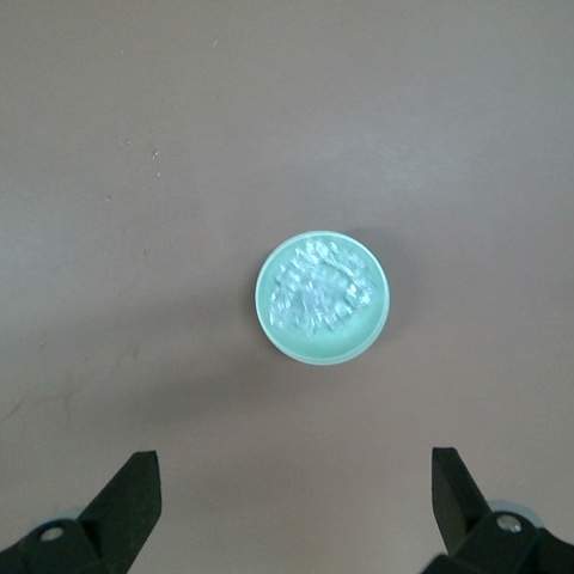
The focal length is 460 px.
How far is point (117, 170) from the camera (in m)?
0.492
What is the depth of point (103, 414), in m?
0.529
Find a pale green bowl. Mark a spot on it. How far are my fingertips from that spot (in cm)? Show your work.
Where the fingertips would meet: at (296, 457), depth ≈ 16.4 cm
Pale green bowl: at (325, 347), depth ≈ 49.1 cm
Ahead = object depth - fingertip depth = 49.1 - 16.4 = 32.7 cm
Right of the fingertips ≈ 1.0 cm
Down from the fingertips ≈ 0.2 cm
Distance = √(ahead² + right² + down²) = √(32.7² + 1.0² + 0.2²) = 32.7 cm
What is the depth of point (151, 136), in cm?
48.7
